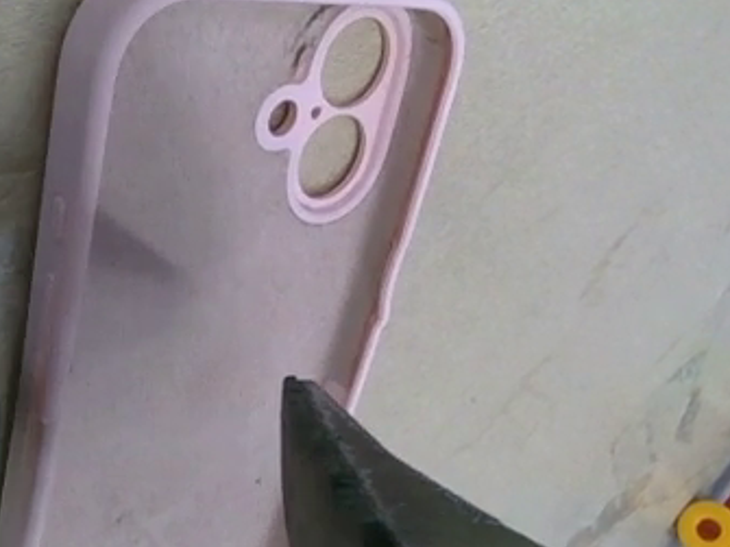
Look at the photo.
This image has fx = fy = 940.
<question>Based on this photo, what's the distance between the surface at <537, 225> and the surface at <406, 22>? Roughly is fine. Tell me briefly.</question>
<answer>About 9 centimetres apart.</answer>
<question>Let me know the depth of the surface at <406, 22>. Roughly is fine. Tell me briefly.</question>
<answer>The surface at <406, 22> sits about 17 centimetres away.</answer>
<question>Measure the surface at <391, 402> to the surface at <327, 225>, straight line. Roughly is fine. Tell me briefly.</question>
<answer>Around 7 centimetres.</answer>
